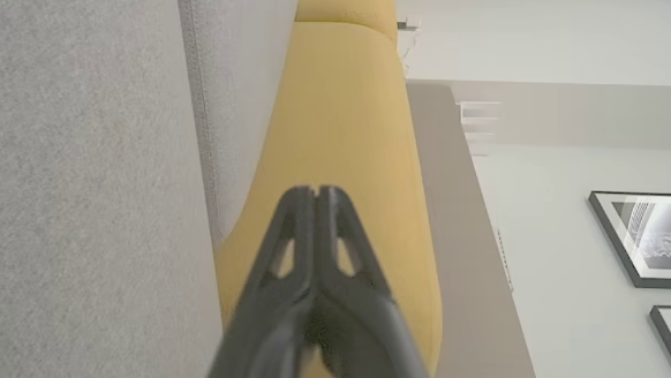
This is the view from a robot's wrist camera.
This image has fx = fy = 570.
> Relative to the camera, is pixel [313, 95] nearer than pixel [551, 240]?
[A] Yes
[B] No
[A]
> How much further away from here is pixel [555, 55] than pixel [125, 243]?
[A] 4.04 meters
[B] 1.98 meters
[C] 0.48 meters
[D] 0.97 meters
[B]
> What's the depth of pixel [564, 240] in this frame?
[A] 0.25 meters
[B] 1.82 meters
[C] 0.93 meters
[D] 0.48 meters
[B]
